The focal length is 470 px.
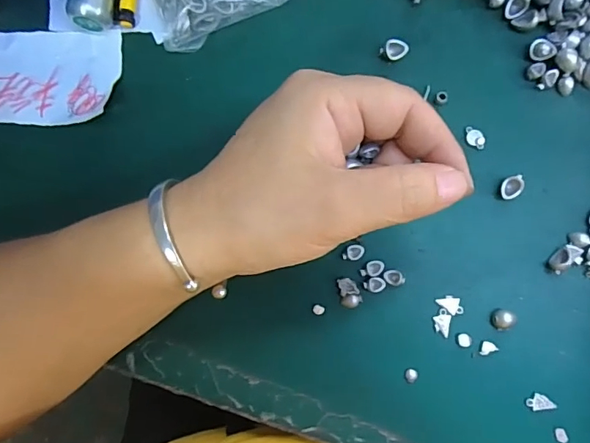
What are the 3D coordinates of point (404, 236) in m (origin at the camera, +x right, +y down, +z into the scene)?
(0.057, 0.008, 0.242)

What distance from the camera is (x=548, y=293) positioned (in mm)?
237

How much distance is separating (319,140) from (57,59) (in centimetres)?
17.5

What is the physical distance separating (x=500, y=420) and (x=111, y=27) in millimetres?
289

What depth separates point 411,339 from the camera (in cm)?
23.9

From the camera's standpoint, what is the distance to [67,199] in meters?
0.260

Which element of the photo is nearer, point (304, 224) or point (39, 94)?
point (304, 224)

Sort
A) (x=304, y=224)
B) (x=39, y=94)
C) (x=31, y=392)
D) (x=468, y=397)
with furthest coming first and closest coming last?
(x=39, y=94)
(x=468, y=397)
(x=31, y=392)
(x=304, y=224)

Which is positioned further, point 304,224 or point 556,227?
point 556,227

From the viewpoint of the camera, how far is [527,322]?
0.236 meters

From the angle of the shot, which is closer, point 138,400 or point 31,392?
point 31,392

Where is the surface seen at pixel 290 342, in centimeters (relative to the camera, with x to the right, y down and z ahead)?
(-0.2, 6.4, 24.4)

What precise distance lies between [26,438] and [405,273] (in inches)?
11.32

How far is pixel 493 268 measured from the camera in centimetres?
24.0

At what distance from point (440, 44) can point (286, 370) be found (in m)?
0.191

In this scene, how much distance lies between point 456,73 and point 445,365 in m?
0.152

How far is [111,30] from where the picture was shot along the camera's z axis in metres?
0.258

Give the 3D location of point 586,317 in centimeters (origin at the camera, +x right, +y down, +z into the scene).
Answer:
(14.8, 4.9, 23.5)

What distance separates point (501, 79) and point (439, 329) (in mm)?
134

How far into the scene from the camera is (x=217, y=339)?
24.7cm

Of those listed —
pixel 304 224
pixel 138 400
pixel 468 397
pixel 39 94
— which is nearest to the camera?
pixel 304 224

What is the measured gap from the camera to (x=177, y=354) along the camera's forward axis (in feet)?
0.817

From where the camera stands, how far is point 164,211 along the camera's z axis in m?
0.178
